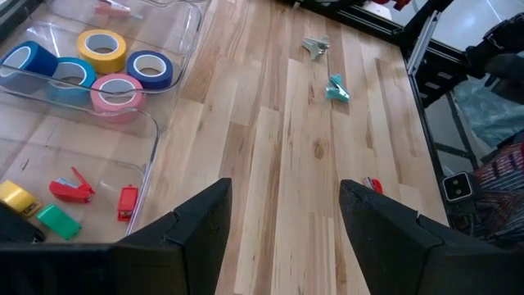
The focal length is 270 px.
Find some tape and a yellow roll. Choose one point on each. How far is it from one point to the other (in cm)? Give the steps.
Tape: at (146, 58), depth: about 38.6 cm
Yellow roll: at (95, 39), depth: about 37.5 cm
Offset across the image: about 7.2 cm
Depth offset = 38.6 - 37.5 = 1.1 cm
Straight-line distance = sqrt(offset across the image^2 + depth offset^2) = sqrt(7.2^2 + 1.1^2) = 7.3 cm
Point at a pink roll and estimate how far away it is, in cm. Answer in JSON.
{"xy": [113, 83], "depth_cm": 35.1}
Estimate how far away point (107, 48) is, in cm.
38.4
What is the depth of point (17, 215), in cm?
24.5
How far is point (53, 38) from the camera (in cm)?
38.3
